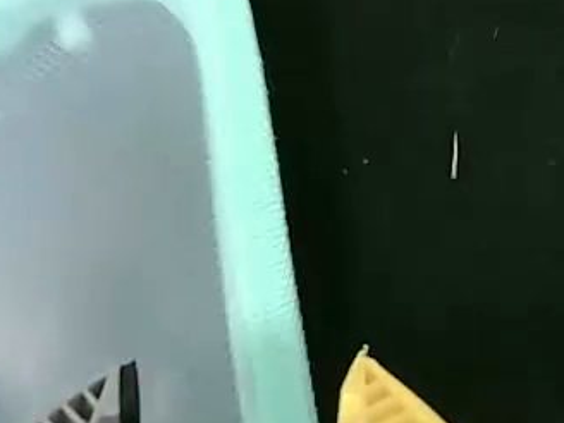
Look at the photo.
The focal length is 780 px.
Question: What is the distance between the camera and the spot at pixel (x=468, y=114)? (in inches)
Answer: The spot at pixel (x=468, y=114) sits about 6.7 in away.

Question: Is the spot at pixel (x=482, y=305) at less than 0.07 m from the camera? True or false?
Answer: false

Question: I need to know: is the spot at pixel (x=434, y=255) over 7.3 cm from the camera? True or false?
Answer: true

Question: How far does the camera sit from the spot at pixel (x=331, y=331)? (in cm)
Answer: Estimated at 16.3 cm.

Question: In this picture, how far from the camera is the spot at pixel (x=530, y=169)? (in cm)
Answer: Approximately 16.9 cm.

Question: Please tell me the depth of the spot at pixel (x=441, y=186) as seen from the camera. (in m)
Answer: It's about 0.168 m away.

